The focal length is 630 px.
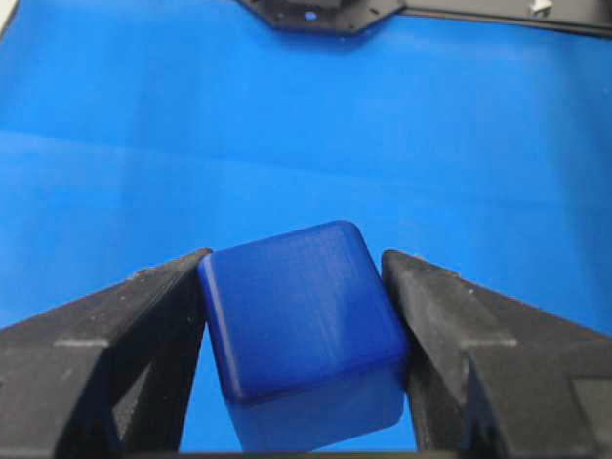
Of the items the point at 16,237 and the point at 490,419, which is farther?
the point at 16,237

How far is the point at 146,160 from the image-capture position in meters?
0.552

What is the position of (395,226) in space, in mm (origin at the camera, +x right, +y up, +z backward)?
(77, 3, -548)

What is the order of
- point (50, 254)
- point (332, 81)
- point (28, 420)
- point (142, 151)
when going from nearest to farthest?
point (28, 420) → point (50, 254) → point (142, 151) → point (332, 81)

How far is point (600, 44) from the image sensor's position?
716 mm

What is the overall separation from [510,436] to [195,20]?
0.655 metres

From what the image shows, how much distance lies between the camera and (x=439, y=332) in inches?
3.99

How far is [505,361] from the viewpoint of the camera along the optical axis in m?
0.084

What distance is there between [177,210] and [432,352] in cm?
44.2

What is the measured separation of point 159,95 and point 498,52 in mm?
361

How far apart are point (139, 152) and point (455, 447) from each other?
488mm

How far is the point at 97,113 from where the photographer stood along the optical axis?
22.62 inches

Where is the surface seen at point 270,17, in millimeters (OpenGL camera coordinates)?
(-37, 222, -666)

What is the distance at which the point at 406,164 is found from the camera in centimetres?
58.8

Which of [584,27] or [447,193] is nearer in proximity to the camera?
[447,193]

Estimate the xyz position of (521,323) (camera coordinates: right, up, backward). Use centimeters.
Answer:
(3.3, -1.5, -9.8)

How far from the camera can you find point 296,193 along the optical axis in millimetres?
556

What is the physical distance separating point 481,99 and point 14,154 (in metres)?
0.443

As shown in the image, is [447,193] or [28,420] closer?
[28,420]

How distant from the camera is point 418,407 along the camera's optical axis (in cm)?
12.1

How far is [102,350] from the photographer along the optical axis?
0.286 ft

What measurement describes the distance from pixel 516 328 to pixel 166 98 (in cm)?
54.8

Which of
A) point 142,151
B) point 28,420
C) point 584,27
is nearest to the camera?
point 28,420
